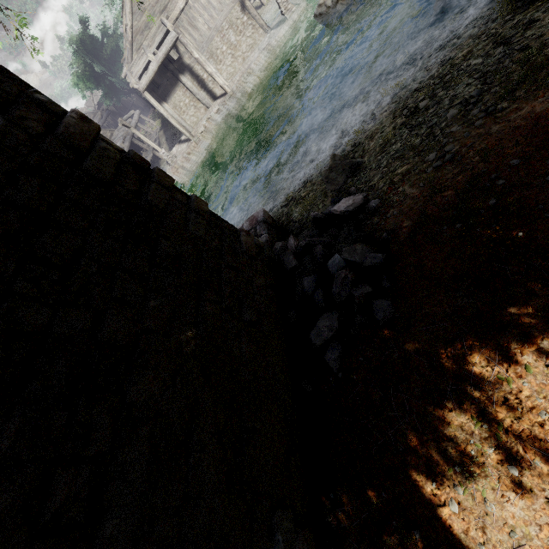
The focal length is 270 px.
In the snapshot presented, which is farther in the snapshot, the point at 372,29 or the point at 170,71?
the point at 170,71

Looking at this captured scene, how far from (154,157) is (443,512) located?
37.5m

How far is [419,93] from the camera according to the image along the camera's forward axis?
768cm

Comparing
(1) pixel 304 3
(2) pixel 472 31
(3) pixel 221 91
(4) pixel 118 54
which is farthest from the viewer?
(4) pixel 118 54

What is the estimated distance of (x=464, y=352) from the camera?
3.64 m

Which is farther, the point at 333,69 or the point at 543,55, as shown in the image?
the point at 333,69

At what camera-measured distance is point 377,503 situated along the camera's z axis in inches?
144

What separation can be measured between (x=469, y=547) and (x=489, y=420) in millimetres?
1322

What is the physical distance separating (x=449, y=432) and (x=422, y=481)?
0.70 meters

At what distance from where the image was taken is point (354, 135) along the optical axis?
9.30 meters

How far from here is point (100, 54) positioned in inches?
1398

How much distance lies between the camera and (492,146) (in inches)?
186

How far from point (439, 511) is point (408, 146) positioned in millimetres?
6905

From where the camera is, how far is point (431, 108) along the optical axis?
677cm

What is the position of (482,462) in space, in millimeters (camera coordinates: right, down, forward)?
(2368, 2144, 3125)

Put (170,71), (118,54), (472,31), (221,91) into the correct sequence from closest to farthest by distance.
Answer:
1. (472,31)
2. (170,71)
3. (221,91)
4. (118,54)

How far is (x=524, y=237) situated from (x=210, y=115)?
24.5 meters

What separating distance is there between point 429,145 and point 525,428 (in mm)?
5286

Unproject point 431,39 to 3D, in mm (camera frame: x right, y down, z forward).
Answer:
(5097, -7667, 8938)

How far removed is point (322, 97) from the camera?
13.4 meters

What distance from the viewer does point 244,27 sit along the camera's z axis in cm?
2097

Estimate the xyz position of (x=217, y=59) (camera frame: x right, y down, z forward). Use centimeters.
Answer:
(-454, -1709, 2183)
